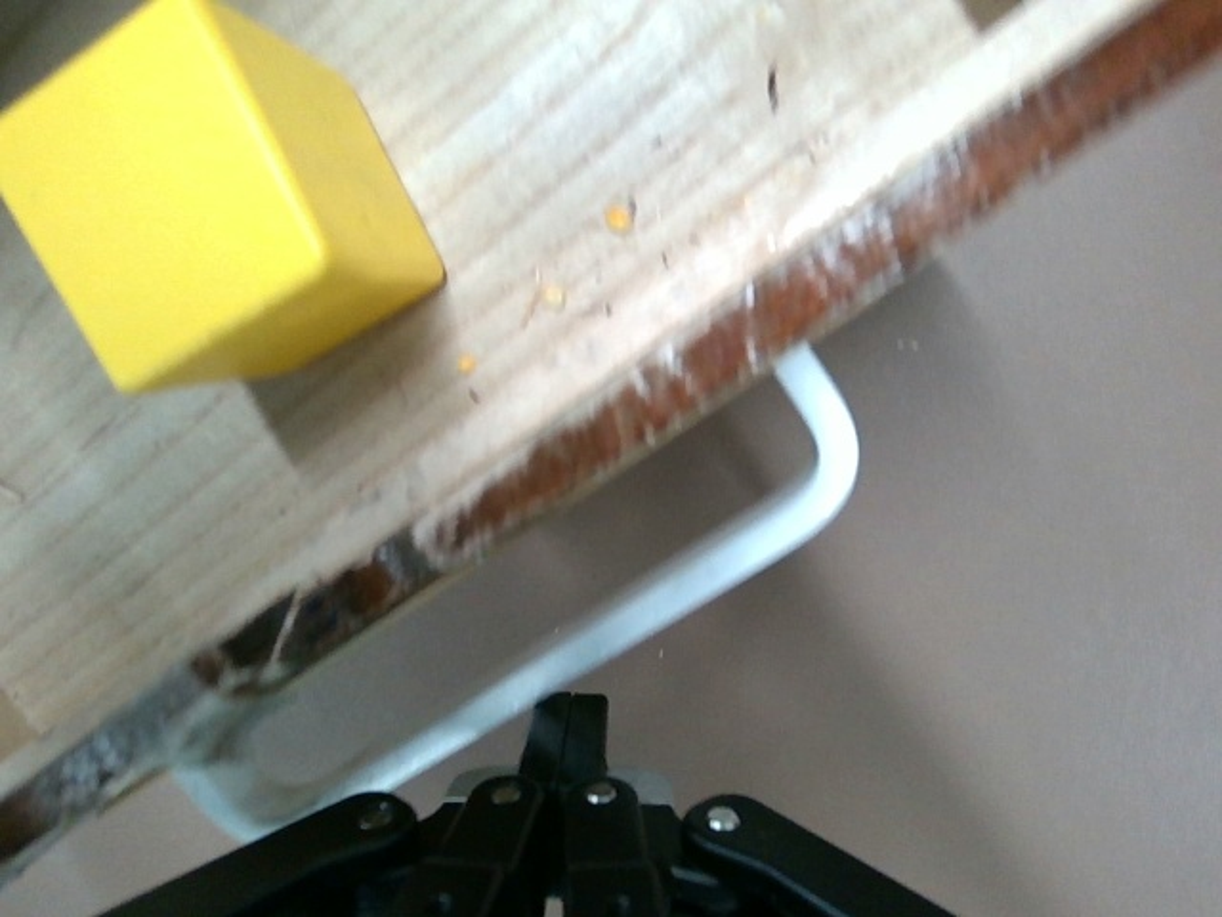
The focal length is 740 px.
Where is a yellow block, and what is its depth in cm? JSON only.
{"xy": [210, 190], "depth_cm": 12.0}
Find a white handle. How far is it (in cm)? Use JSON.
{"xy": [764, 526], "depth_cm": 13.8}
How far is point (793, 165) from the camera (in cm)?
15.3
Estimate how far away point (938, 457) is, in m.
0.264
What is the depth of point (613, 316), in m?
0.159
